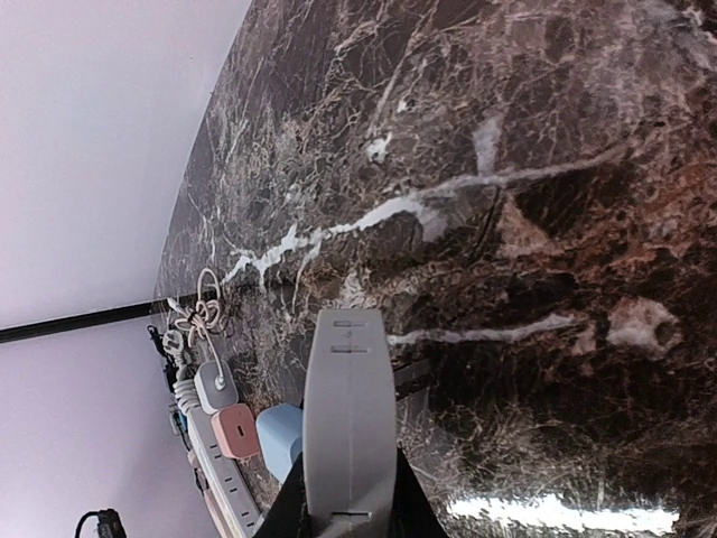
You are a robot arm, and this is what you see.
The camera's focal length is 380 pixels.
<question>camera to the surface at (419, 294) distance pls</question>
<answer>Roughly 11.7 centimetres.</answer>
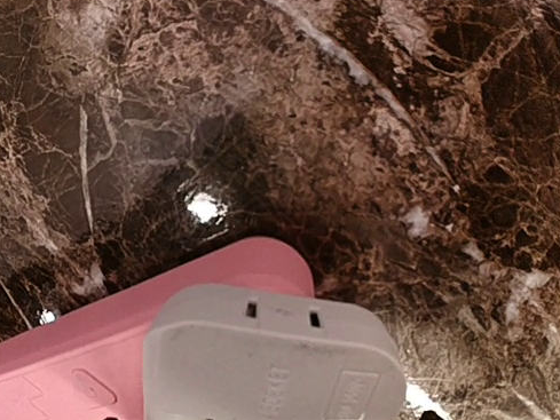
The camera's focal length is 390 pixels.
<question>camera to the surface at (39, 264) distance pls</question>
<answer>Roughly 13.4 centimetres.</answer>
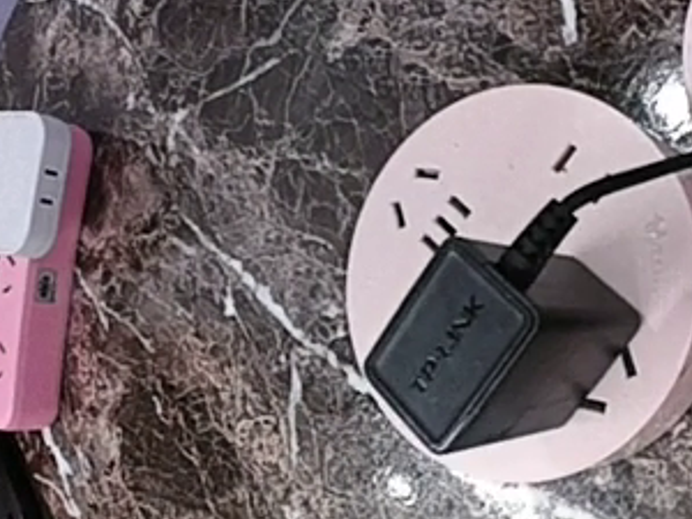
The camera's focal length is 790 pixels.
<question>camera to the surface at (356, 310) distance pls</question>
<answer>Roughly 22.0 centimetres.</answer>
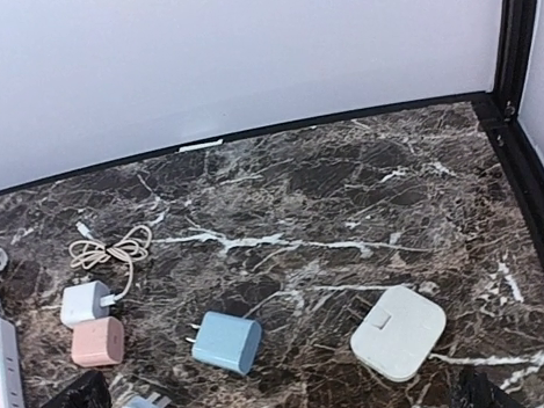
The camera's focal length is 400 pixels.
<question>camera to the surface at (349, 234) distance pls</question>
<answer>Roughly 35.3 centimetres.</answer>
